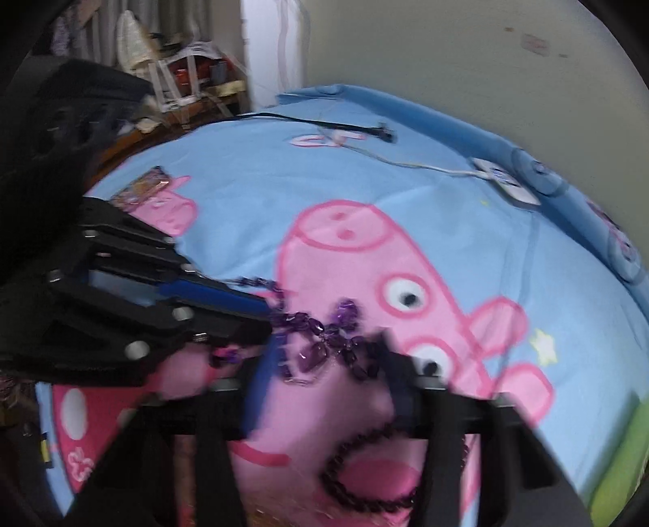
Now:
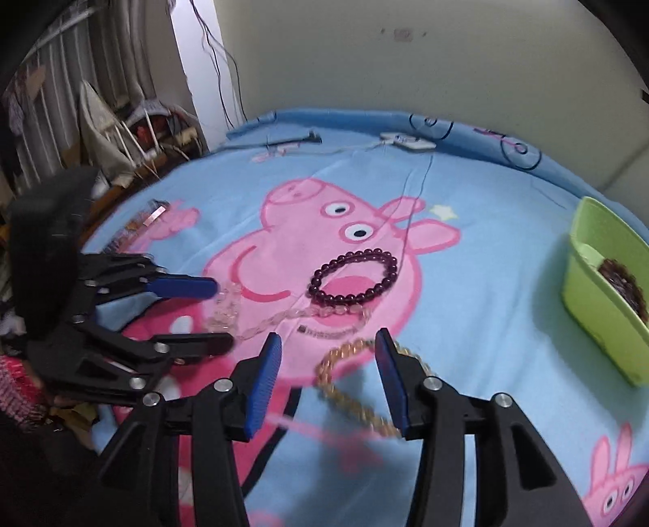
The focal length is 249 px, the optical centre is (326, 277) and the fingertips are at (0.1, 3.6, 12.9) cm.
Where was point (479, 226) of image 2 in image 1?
[574, 382]
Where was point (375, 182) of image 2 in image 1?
[465, 250]
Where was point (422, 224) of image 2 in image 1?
[519, 373]
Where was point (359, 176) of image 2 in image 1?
[445, 229]
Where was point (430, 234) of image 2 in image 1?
[525, 396]
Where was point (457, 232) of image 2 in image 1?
[550, 393]
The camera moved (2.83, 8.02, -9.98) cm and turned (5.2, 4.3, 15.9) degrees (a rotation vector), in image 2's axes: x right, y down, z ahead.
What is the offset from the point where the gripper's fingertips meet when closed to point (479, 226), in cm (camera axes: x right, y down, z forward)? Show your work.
Same point in image 1: (574, 382)
Lens distortion: too large to triangulate
Depth by eye ~ 19.9 cm
Right of the camera ~ 14.3 cm
Down from the camera ~ -4.8 cm
Offset = (right, down, depth) - fingertips = (14.3, -4.8, 19.9) - (0.1, 3.6, 12.9) = (14.2, -8.4, 7.0) cm
Is that point where the fingertips would close? no
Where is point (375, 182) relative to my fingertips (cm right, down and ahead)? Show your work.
Same point in image 1: (465, 250)
Lens distortion: too large to triangulate
Depth by eye ~ 27.4 cm
Right of the camera ~ 5.7 cm
Down from the camera ~ -11.2 cm
Offset = (right, down, depth) - fingertips = (5.7, -11.2, 27.4) - (0.1, 3.6, 12.9) = (5.6, -14.8, 14.5) cm
Is that point where the fingertips would close? no
